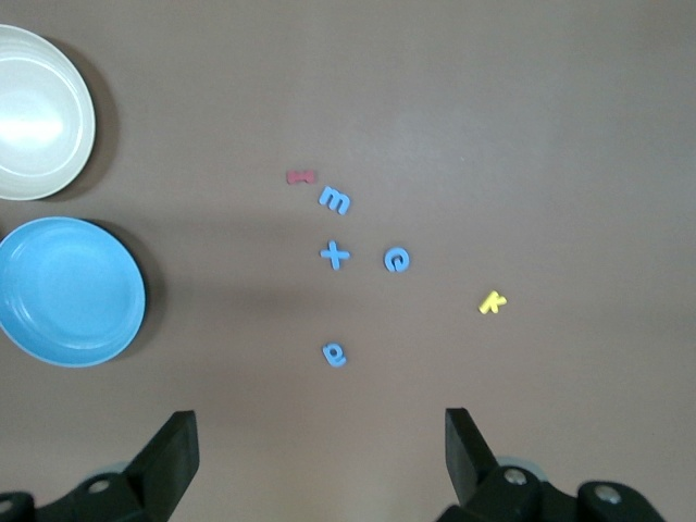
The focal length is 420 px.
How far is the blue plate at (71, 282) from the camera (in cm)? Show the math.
Actual size ~ 19.4 cm
Edge pixels: (72, 219), (72, 365)
Size in the image = 365 - 219 = 146 px
Distance from the camera = focal length * actual size / size in the image = 420 * 19.4 / 146 = 55.8 cm
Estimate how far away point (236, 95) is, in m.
0.518
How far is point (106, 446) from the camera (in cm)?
60.1
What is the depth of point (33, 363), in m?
0.578
